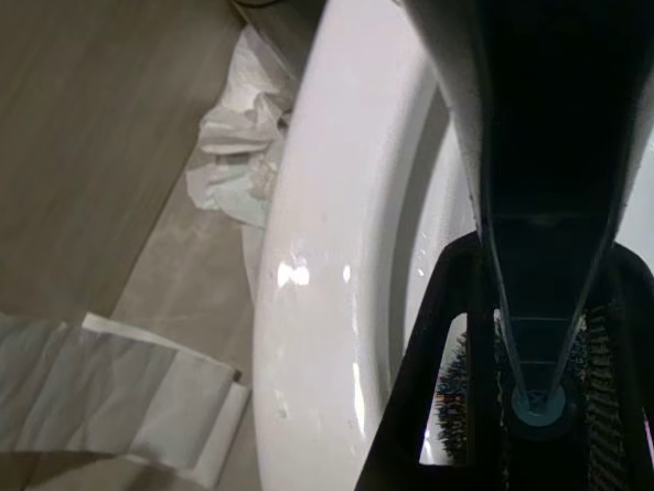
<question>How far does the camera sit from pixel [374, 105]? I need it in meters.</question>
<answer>Approximately 0.293 m.</answer>
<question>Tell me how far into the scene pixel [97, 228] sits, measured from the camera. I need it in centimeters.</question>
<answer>Approximately 77.1 cm.</answer>
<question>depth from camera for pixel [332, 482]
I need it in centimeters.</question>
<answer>Approximately 24.7 cm.</answer>
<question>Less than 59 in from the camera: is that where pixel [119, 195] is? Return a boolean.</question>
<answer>True</answer>
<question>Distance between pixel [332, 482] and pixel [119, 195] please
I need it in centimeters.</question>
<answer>Approximately 58.9 cm.</answer>
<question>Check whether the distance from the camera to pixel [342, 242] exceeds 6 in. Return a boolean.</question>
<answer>True</answer>
